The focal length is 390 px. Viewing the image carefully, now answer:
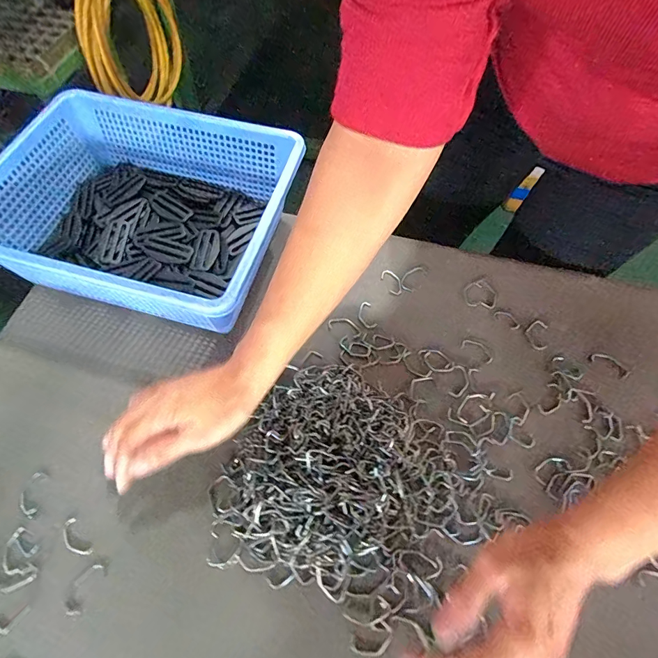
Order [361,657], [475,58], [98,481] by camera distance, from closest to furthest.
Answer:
[475,58], [361,657], [98,481]

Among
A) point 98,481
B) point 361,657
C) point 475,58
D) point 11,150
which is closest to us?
point 475,58

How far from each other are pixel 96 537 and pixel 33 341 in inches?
8.63

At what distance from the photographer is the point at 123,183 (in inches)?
19.33

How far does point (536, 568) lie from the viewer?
10.04 inches

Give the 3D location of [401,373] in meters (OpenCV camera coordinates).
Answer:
(0.074, 0.046, 0.410)

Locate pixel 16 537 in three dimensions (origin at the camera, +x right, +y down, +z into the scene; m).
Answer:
(-0.264, 0.175, 0.317)

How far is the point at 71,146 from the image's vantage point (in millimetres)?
467

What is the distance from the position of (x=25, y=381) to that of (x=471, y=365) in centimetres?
45.9

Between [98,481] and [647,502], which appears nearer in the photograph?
[647,502]

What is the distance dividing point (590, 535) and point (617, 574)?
3.4 cm

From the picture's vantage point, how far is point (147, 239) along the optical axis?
0.45 m

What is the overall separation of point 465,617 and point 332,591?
0.11 meters

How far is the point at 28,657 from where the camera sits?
0.29 meters

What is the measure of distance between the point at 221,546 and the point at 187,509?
4.5 cm

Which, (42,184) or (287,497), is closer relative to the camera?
(287,497)

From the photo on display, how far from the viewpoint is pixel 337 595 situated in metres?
0.32

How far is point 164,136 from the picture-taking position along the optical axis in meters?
0.47

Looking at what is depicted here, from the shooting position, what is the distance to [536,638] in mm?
240

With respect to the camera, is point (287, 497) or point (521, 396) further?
point (521, 396)

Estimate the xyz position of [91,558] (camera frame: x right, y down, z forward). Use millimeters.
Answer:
(-197, 190, 316)

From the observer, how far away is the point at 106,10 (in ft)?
3.17

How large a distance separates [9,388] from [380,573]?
39.3cm
